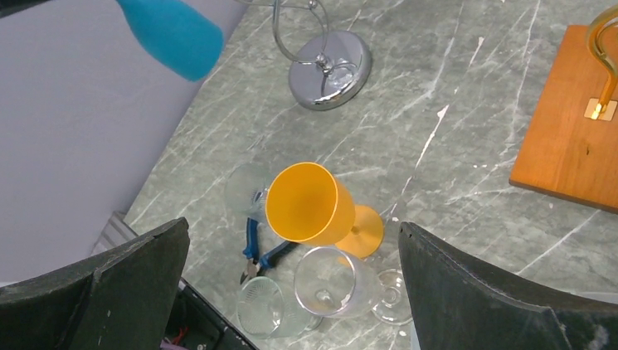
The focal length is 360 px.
Is the blue bowl at <171, 35> further away from the camera than the spot at <53, 250>? Write 1 for yes and 0 for no.
Answer: 0
depth from camera for the spot at <580, 119>
Roughly is fine. Tell me briefly.
Answer: 407 millimeters.
Distance from the spot at <36, 313> to the blue bowl at <171, 35>? Roughly is fine. Answer in a sentence.
Answer: It's about 405 millimeters.
